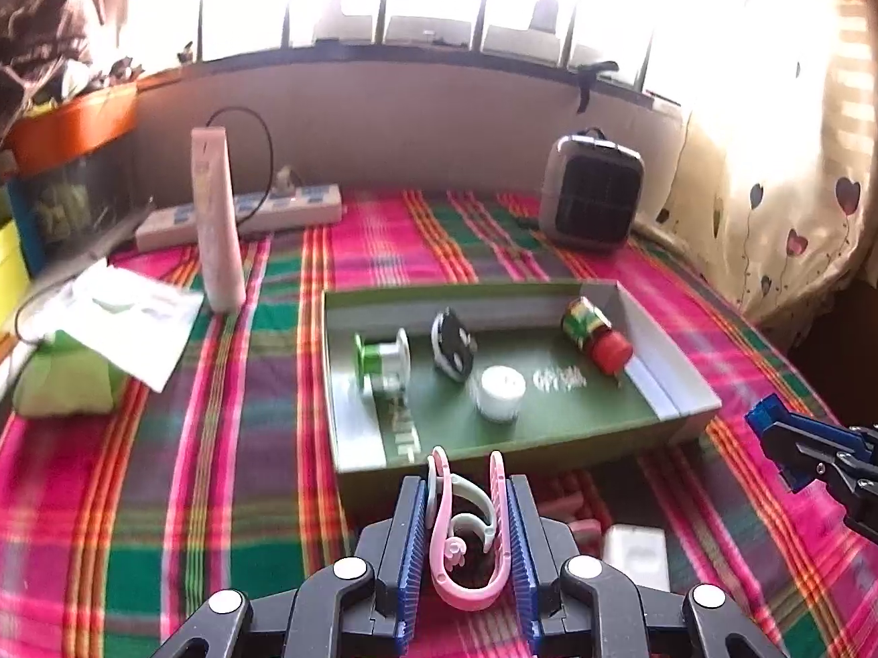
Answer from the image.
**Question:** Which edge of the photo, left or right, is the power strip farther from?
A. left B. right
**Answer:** B

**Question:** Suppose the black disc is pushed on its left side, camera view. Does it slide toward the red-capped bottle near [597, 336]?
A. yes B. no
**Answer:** A

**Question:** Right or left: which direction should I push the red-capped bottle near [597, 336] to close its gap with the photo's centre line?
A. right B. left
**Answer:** B

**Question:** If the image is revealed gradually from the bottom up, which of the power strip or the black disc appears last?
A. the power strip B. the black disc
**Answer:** A

